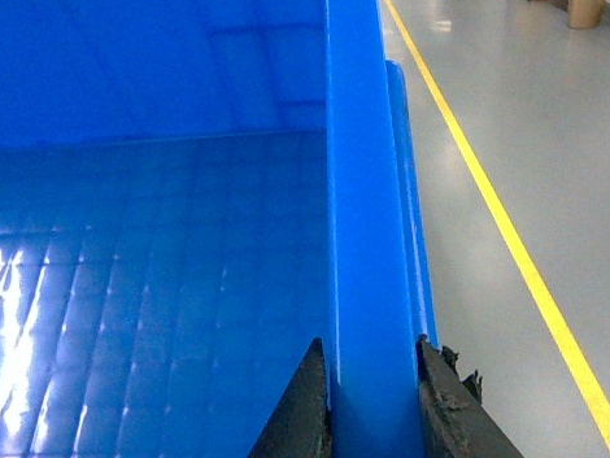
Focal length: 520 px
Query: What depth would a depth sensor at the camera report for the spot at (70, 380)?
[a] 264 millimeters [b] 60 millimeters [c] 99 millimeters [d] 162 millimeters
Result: a
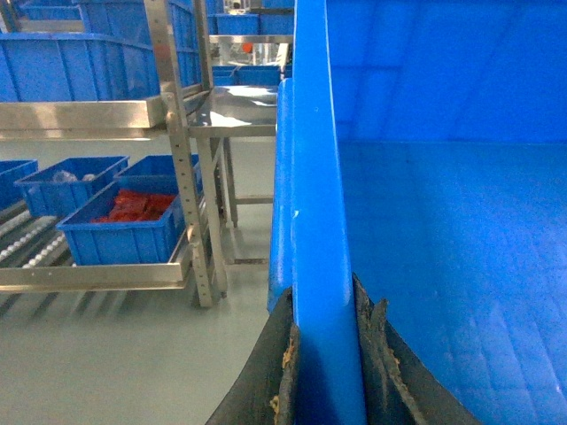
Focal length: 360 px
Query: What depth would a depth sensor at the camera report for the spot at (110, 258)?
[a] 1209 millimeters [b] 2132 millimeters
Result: a
